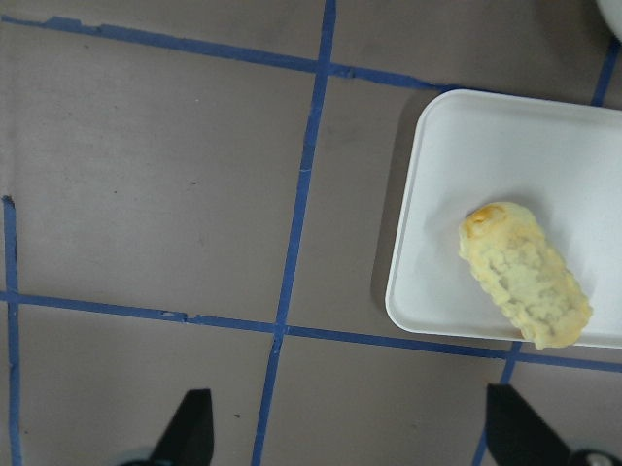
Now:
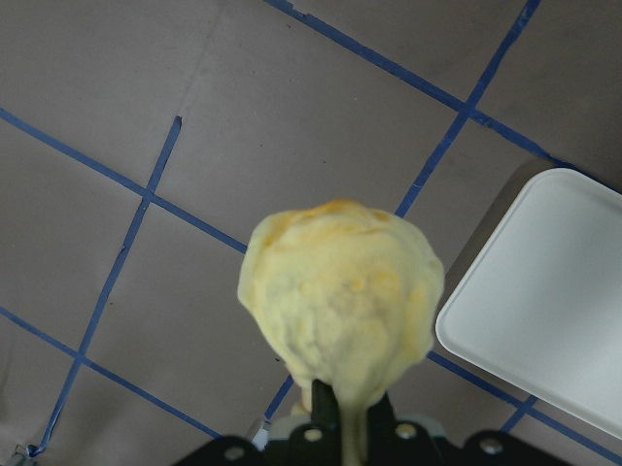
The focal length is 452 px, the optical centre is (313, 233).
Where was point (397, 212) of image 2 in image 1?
[296, 206]
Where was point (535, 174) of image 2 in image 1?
[422, 109]
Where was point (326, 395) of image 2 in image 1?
on the gripper
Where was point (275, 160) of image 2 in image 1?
[138, 202]
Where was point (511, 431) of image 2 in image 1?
[510, 383]
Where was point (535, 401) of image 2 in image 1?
[521, 345]
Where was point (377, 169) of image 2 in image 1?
[255, 168]
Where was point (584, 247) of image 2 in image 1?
[504, 166]
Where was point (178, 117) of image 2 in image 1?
[6, 197]
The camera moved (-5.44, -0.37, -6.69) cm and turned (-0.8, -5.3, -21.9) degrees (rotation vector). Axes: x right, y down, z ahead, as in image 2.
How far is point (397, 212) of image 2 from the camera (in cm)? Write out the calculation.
Same point in image 1: (296, 206)
Lens distortion: small
Corrected for the turn = (296, 206) rotated by (0.8, 5.3, 21.9) degrees = (349, 203)
Parallax in x = 349 - 397 = -48 px
Pixels from centre = 349 - 313 = 36 px
Depth = (focal length * move right - pixels from centre * move ahead) / parallax = (452 * (-5.44) - 36 * (-6.69)) / (-48) = (-2458.88 - (-240.84)) / (-48) = -2218.04 / (-48) = 46.2 cm
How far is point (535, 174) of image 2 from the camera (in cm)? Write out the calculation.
Same point in image 1: (422, 109)
Lens distortion: small
Corrected for the turn = (422, 109) rotated by (0.8, 5.3, 21.9) degrees = (508, 158)
Parallax in x = 508 - 535 = -27 px
Pixels from centre = 508 - 313 = 195 px
Depth = (focal length * move right - pixels from centre * move ahead) / parallax = (452 * (-5.44) - 195 * (-6.69)) / (-27) = (-2458.88 - (-1304.55)) / (-27) = -1154.33 / (-27) = 42.8 cm
